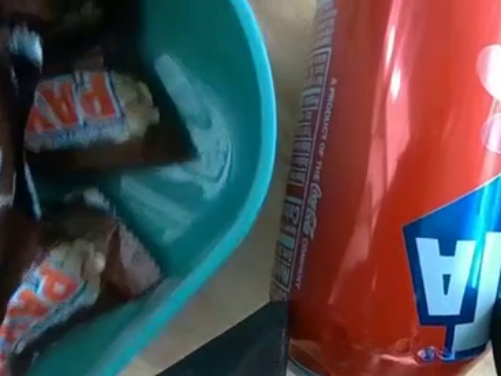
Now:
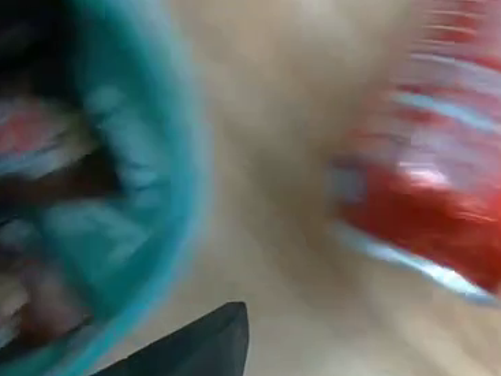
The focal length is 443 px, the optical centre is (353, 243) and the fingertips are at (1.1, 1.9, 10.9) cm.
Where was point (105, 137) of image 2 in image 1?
[172, 102]
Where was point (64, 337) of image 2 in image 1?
[144, 293]
